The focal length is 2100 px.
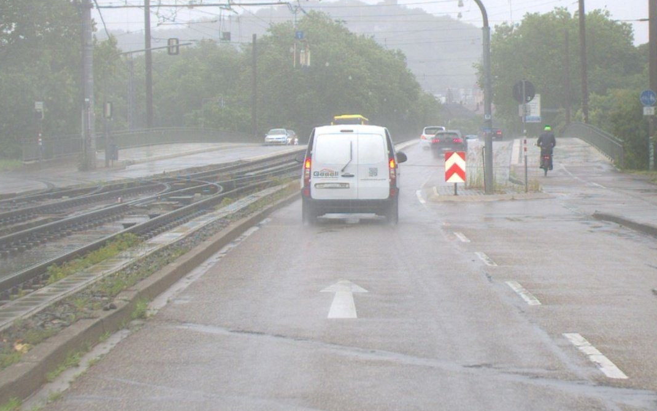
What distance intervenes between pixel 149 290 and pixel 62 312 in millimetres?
2140

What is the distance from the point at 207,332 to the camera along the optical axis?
656 inches

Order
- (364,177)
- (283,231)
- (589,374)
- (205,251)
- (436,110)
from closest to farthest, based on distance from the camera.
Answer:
(589,374)
(205,251)
(283,231)
(364,177)
(436,110)

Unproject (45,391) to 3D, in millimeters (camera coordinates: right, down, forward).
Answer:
(-1683, 1098, 12558)

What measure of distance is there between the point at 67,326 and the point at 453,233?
37529 mm

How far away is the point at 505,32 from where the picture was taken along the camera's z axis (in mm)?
53813

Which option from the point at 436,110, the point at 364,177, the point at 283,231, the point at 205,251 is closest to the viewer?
the point at 205,251

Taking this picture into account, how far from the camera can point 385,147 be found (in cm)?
3692

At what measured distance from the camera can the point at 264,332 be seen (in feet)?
54.3

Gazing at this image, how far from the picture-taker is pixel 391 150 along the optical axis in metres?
36.9

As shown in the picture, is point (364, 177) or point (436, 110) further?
point (436, 110)

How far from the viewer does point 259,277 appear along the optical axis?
22.9 m

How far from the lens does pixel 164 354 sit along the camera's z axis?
1489 cm

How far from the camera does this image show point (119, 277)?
2009 centimetres

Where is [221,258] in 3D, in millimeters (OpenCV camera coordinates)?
(-1318, 649, 26090)

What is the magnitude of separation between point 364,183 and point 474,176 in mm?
15642

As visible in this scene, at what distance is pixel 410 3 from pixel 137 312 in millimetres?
35388

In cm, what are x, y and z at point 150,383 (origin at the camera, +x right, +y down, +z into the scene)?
(-110, 109, 1305)

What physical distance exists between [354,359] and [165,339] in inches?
80.6

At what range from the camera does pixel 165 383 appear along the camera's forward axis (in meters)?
13.1

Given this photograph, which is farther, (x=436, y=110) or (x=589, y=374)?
(x=436, y=110)

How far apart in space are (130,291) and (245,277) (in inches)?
166
